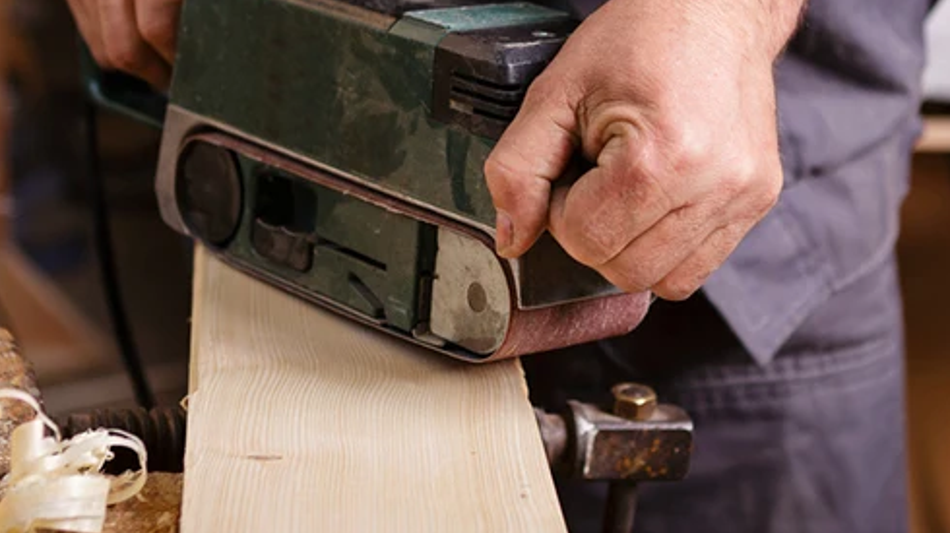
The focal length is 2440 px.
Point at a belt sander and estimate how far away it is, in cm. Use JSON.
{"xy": [365, 150], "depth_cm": 109.9}
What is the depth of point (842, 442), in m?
1.35
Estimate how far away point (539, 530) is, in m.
0.95
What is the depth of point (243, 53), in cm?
115.8
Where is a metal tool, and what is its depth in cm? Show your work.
Position in the image: (565, 448)
Edges: (64, 425), (681, 477)
Span in the image = √((681 - 64)² + (477 - 425)²) = 619 px
True span ≈ 26.9 cm
Distance = focal length × true span / span in the image = 2440 × 26.9 / 619 = 106.0 cm
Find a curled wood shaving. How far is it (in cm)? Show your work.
Position in the image: (59, 477)
Edges: (4, 477), (148, 477)
Span in the image = 148 - 4 = 144 px
True span ≈ 5.7 cm
Distance = focal length × true span / span in the image = 2440 × 5.7 / 144 = 96.6 cm
